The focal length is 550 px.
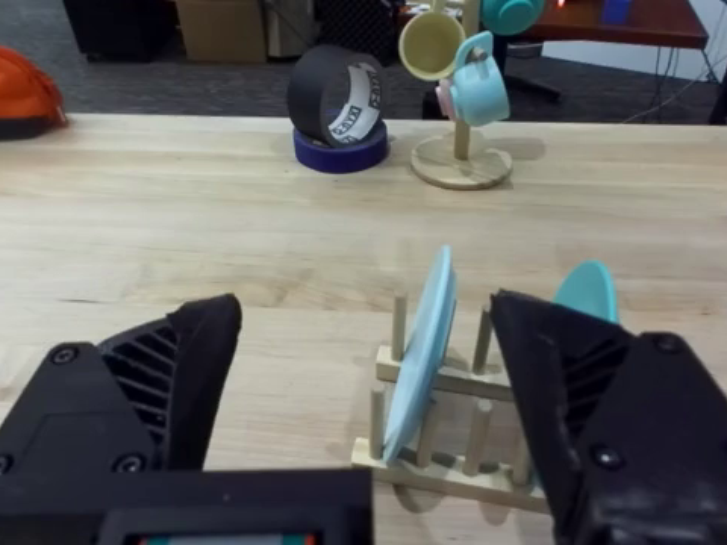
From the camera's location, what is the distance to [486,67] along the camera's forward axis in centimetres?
45.5

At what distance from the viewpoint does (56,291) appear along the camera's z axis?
0.42 meters

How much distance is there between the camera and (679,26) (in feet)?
3.97

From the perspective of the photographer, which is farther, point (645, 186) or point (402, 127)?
point (402, 127)

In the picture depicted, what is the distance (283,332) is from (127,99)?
282.0 centimetres

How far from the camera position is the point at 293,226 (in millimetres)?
483

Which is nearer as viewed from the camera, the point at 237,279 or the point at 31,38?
the point at 237,279

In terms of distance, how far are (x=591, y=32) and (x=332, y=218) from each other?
3.392ft

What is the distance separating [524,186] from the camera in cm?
53.0

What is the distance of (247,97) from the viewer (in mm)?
2792

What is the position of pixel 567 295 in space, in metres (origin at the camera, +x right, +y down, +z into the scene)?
(0.110, 0.013, 0.300)

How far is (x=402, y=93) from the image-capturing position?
2.72 meters

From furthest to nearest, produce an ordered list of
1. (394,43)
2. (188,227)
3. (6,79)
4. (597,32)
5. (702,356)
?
(394,43)
(597,32)
(6,79)
(188,227)
(702,356)

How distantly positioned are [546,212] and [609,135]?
182mm

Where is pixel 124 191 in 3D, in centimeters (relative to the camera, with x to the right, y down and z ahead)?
(-22.8, -7.8, 52.8)

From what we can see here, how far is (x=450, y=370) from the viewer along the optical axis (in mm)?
343

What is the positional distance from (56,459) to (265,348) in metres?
0.27

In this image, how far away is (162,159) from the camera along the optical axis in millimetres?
574

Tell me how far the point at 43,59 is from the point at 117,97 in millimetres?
846

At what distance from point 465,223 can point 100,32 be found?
3309 millimetres

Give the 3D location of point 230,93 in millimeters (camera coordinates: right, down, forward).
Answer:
(-680, -922, 2827)

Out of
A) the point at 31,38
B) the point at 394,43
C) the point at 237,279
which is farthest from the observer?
the point at 31,38
